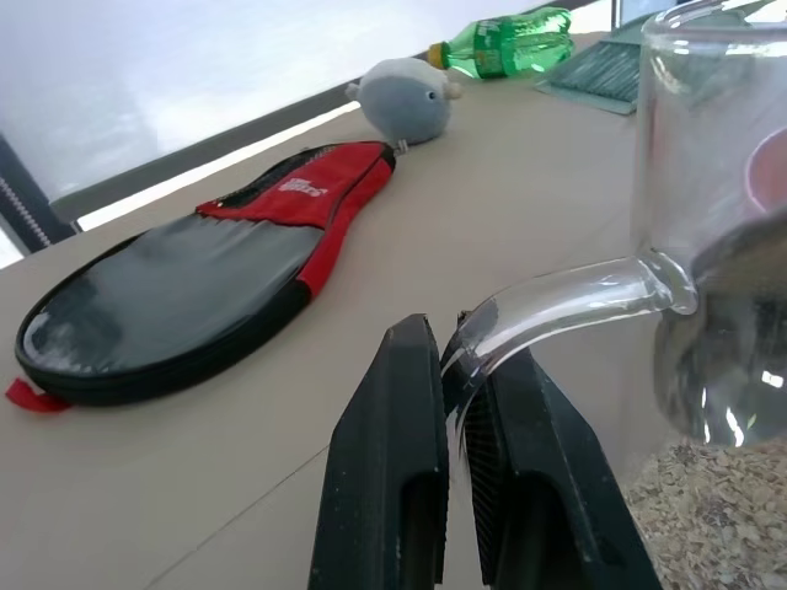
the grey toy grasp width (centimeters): 7.7
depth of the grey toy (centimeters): 40.4
